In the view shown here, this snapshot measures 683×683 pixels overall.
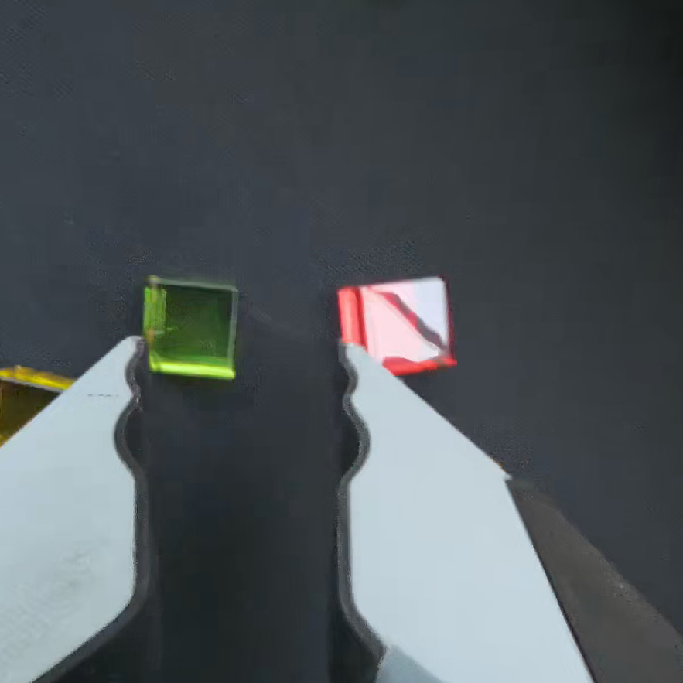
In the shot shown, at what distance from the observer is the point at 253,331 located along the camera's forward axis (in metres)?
0.188

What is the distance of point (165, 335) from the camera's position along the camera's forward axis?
174 mm

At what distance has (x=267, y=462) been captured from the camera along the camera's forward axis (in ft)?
0.625

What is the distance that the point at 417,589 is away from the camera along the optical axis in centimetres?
7.5

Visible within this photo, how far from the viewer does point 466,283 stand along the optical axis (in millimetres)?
203

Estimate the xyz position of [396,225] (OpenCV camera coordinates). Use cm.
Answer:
(1.4, -3.2, 19.6)

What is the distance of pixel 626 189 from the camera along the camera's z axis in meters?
0.216

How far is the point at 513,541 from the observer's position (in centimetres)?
8.5

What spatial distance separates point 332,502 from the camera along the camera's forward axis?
196 millimetres

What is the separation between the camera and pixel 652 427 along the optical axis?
225mm
